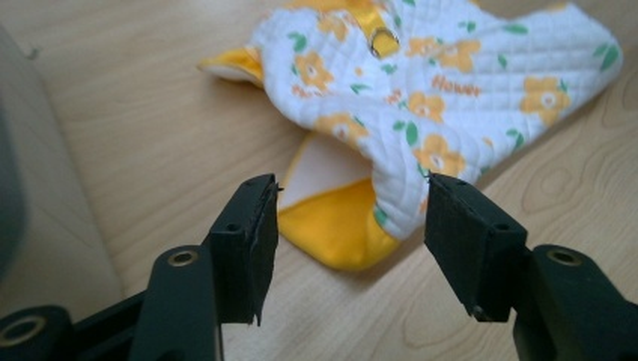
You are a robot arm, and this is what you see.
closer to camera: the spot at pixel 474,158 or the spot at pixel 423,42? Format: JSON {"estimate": "spot at pixel 474,158"}
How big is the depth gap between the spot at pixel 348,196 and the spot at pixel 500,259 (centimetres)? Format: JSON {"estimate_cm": 10.5}
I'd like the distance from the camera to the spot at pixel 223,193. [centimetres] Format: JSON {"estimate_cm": 18.6}
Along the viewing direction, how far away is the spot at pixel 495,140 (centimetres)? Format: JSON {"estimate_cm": 17.9}
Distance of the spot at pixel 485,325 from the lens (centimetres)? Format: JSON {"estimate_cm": 14.6}
